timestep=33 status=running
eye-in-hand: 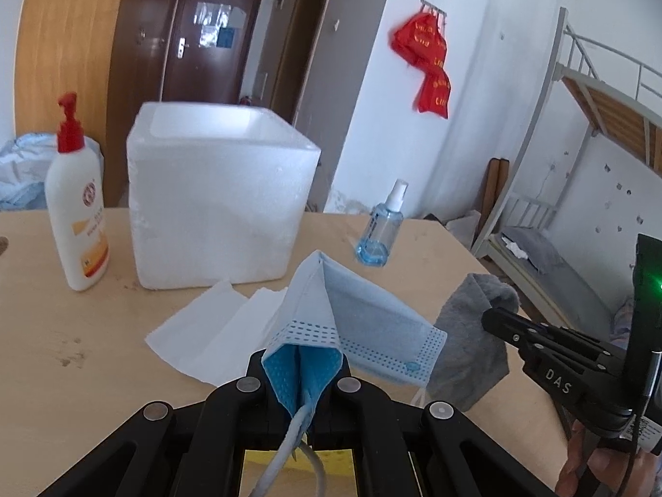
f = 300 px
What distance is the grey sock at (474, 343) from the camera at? 19.4 centimeters
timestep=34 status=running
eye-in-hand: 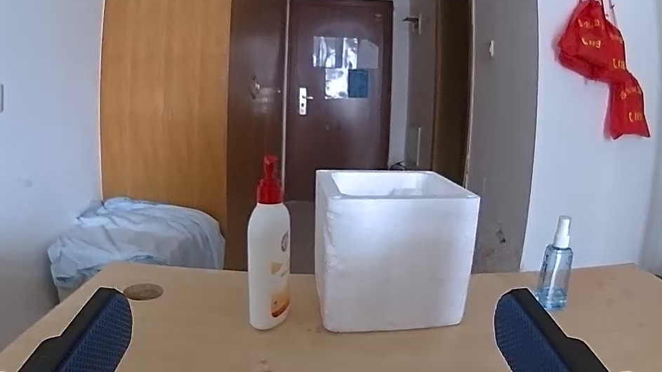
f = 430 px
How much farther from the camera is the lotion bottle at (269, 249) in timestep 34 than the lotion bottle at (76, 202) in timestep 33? 24.6 centimeters
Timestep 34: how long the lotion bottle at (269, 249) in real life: 19.9 centimeters
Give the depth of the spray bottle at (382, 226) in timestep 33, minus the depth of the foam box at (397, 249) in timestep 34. -6.2 centimeters
